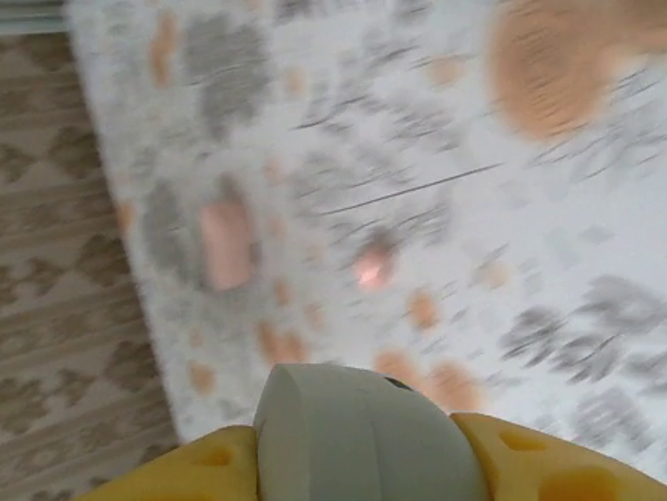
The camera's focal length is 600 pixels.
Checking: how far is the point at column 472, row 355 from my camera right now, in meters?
0.240 meters.
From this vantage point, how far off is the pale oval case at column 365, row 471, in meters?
0.075 meters.
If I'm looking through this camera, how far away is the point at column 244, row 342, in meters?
0.460 meters.
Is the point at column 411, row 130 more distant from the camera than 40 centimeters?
No.
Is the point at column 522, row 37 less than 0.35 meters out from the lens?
Yes.
